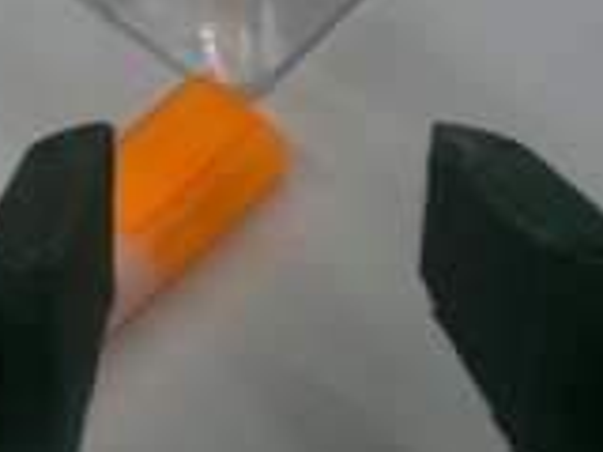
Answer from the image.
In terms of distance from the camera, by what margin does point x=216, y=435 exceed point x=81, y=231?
0.065 meters.
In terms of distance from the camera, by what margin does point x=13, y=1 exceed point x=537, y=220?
0.105 meters.
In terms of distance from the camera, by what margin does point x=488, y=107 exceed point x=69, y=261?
0.100 meters.
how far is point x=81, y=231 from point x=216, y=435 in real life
0.074 meters.
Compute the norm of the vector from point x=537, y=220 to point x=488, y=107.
0.099 meters.
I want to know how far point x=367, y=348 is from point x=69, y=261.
0.086 meters.
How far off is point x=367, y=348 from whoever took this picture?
0.153 meters.
